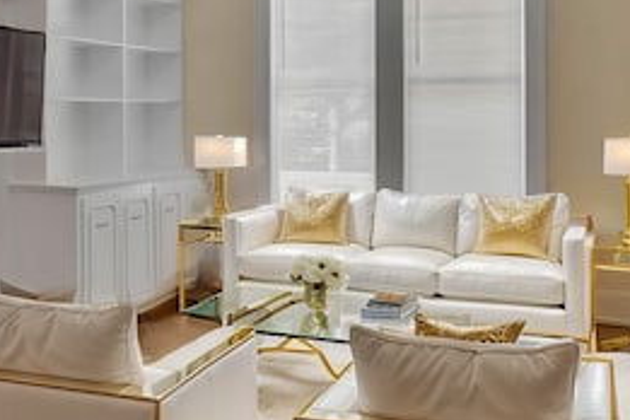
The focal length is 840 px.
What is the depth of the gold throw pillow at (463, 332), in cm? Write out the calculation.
Edge pixels: (413, 326), (523, 332)
Actual span ≈ 32.3 cm
Apparent span = √((523 - 413)² + (332 - 326)²) = 110 px
Distance = focal length × actual span / apparent span = 840 × 32.3 / 110 = 246.7 cm
